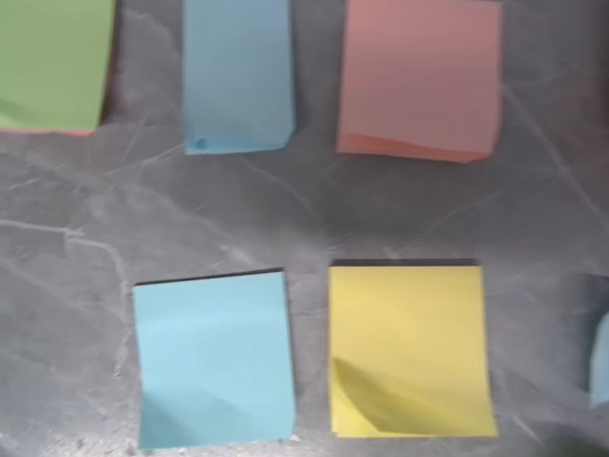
<question>Could you work out the distance between the thin yellow paper page near (406, 315) and the blue sheet near (237, 23)?
A. 16 cm
B. 42 cm
C. 26 cm</question>
<answer>A</answer>
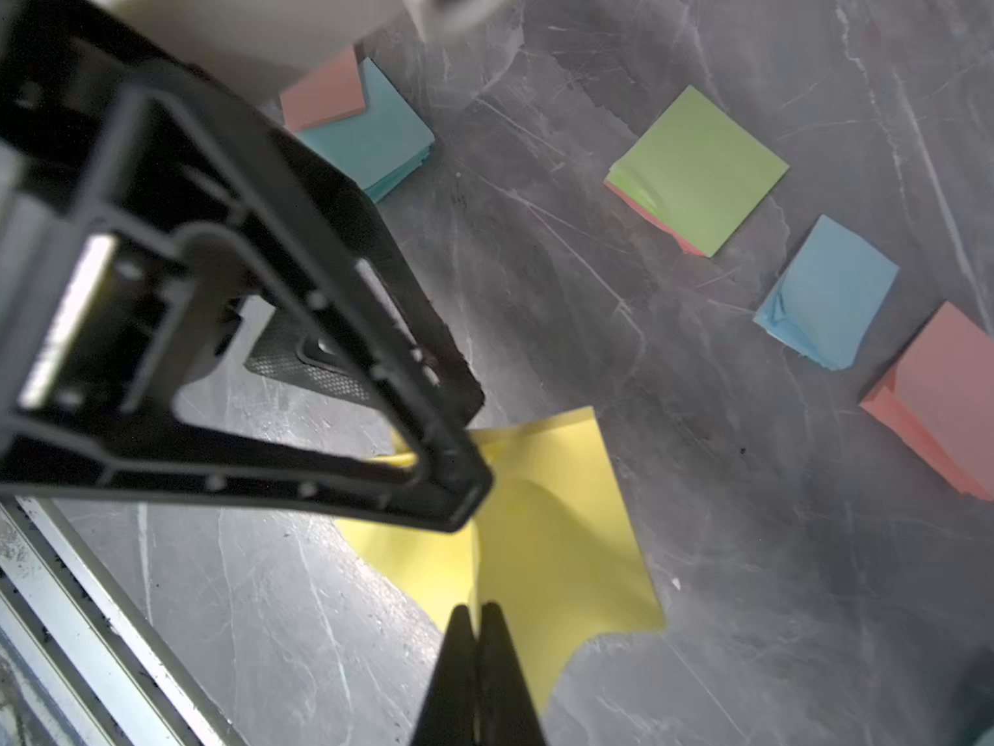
<question>Could you work out the distance between the blue sheet near (818, 310) and the pale green page near (697, 172)?
A. 3 cm
B. 10 cm
C. 5 cm</question>
<answer>B</answer>
